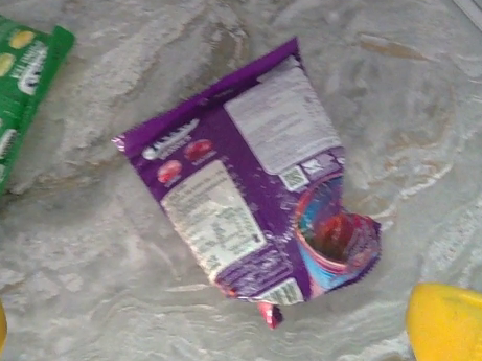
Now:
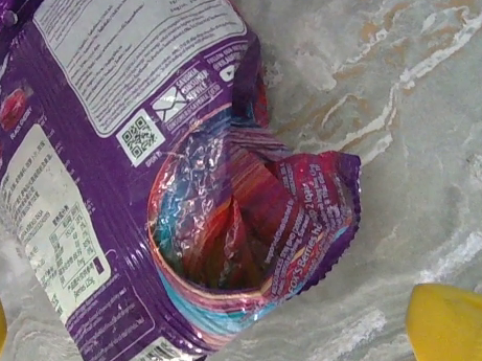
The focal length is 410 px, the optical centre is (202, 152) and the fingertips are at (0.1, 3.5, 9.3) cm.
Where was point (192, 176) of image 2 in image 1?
[322, 201]
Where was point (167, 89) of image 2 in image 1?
[311, 159]
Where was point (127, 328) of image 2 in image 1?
[273, 271]
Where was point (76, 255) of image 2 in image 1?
[238, 233]
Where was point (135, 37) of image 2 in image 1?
[295, 132]
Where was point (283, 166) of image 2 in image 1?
[347, 217]
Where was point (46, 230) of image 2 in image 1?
[210, 220]
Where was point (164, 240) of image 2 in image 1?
[304, 228]
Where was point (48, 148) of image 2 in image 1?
[225, 174]
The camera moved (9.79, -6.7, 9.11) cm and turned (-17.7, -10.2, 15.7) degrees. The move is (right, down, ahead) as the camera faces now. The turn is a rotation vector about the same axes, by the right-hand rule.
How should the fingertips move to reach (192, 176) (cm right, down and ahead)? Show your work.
Match in image 1: (322, 201)
Lens distortion: small
With the camera's turn undone = (322, 201) rotated by (17.7, 10.2, -15.7) degrees = (402, 24)
Parallax in x = 402 - 192 = 210 px
Pixels from centre = 402 - 202 = 200 px
Depth = (focal length * move right - pixels from centre * move ahead) / parallax = (410 * 9.79 - 200 * 9.11) / 210 = (4013.9 - 1822) / 210 = 2191.9 / 210 = 10.4 cm
Right of the camera = (x - centre x) * depth / focal length = (192 - 202) * 10.4 / 410 = -0.3 cm
Down from the camera = (y - centre y) * depth / focal length = (176 - 152) * 10.4 / 410 = 0.6 cm
From the fingertips = (right, down, depth) - fingertips = (-0.3, 0.6, 10.4) - (0.1, 3.5, 9.3) = (-0.4, -2.9, 1.1) cm
Is that point where the fingertips would close? no
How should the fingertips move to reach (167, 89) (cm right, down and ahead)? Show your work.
Match in image 1: (311, 159)
Lens distortion: small
With the camera's turn undone = (311, 159) rotated by (17.7, 10.2, -15.7) degrees = (381, -19)
Parallax in x = 381 - 167 = 214 px
Pixels from centre = 381 - 202 = 179 px
Depth = (focal length * move right - pixels from centre * move ahead) / parallax = (410 * 9.79 - 179 * 9.11) / 214 = (4013.9 - 1630.69) / 214 = 2383.21 / 214 = 11.1 cm
Right of the camera = (x - centre x) * depth / focal length = (167 - 202) * 11.1 / 410 = -0.9 cm
Down from the camera = (y - centre y) * depth / focal length = (89 - 152) * 11.1 / 410 = -1.7 cm
From the fingertips = (right, down, depth) - fingertips = (-0.9, -1.7, 11.1) - (0.1, 3.5, 9.3) = (-1.0, -5.2, 1.8) cm
Is that point where the fingertips would close? no
